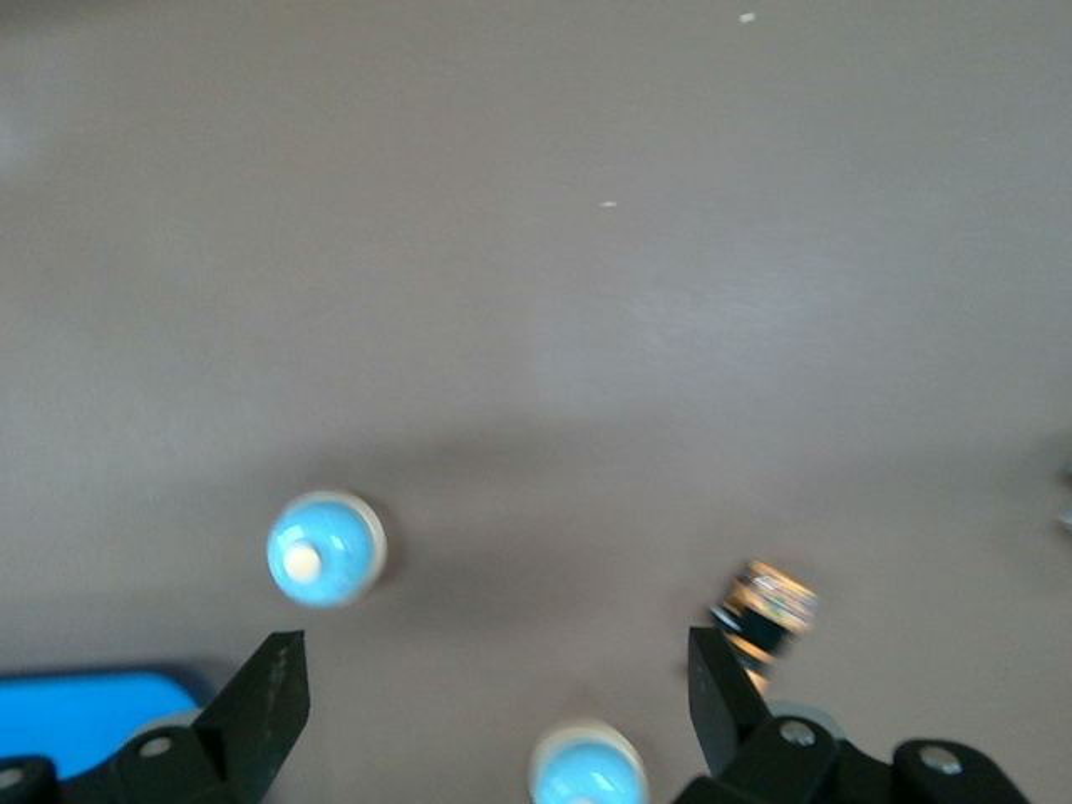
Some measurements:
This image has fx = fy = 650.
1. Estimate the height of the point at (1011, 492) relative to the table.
Relative to the table, the height of the point at (1011, 492) is 0.0 in.
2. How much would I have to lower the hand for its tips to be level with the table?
The tool tip's height over the table is 8.3 in.
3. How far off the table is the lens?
The lens's height over the table is 14.6 in.
